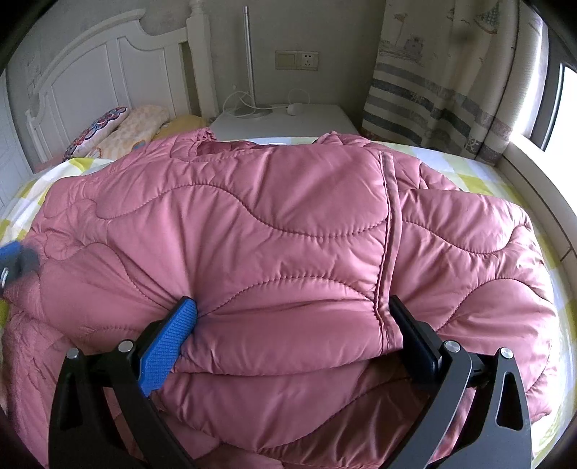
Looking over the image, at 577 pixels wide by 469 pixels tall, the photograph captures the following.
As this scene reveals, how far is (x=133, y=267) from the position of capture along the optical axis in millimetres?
105

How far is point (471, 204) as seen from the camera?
113 mm

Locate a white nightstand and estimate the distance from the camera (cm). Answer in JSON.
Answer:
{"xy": [285, 121], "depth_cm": 70.9}

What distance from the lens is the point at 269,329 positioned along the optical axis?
0.083 meters

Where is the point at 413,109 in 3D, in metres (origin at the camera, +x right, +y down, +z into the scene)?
(0.377, -0.395, 0.518)

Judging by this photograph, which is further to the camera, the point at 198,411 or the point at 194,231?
the point at 194,231

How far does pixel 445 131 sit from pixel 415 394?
607mm

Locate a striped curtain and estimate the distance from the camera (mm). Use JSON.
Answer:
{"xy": [436, 90], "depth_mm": 381}

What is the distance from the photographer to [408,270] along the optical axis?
0.101 metres

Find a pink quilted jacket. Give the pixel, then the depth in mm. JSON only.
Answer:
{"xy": [274, 224], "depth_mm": 105}

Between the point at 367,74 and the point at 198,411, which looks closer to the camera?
the point at 198,411

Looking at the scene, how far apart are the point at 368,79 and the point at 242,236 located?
104.0 centimetres

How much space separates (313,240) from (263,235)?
2.3 centimetres

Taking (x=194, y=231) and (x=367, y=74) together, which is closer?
(x=194, y=231)

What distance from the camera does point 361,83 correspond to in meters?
0.781

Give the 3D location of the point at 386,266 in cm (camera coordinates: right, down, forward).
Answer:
(4.5, 1.3, 9.6)

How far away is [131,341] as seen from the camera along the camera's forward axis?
0.208 feet

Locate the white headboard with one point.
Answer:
(94, 72)

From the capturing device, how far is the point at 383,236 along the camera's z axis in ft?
0.329

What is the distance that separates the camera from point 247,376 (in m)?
0.081

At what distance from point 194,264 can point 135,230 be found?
0.049 metres
